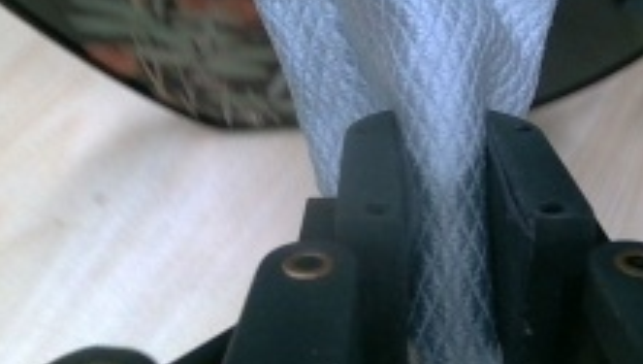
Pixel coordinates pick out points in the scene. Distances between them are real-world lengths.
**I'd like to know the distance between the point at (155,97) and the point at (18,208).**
6.4 cm.

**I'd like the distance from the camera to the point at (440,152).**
8.7 cm.

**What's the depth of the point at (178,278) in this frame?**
21.8 cm.

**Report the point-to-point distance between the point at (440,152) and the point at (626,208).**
16.7 cm.

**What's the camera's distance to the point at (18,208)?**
22.1 cm.

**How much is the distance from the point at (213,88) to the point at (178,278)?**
6.6 cm.

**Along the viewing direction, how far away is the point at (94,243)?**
21.9 cm.

